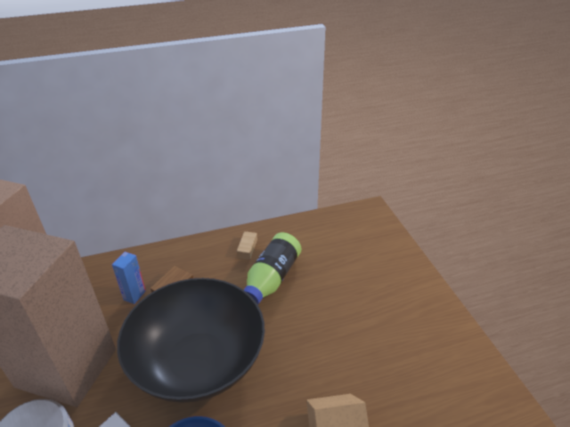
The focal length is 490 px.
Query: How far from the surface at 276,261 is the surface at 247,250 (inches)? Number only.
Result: 3.3
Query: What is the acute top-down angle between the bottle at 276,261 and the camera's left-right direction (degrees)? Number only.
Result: 64
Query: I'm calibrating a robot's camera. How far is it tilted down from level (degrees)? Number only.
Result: 40
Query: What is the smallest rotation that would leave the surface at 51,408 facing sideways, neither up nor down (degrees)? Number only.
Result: 89
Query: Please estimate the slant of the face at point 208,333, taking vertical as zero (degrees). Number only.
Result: 84
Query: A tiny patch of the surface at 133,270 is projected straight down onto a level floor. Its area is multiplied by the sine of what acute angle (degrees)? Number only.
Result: 0
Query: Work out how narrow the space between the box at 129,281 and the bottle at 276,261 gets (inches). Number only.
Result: 6.2
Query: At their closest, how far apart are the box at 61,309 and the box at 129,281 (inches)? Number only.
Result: 3.1
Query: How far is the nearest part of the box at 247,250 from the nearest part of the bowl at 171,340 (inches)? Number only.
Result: 4.4
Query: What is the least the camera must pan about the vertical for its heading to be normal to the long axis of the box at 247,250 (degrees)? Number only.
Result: 79
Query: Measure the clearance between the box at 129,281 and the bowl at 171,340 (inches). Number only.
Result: 2.0
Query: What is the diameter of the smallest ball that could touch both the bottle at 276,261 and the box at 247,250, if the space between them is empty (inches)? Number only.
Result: 1.1
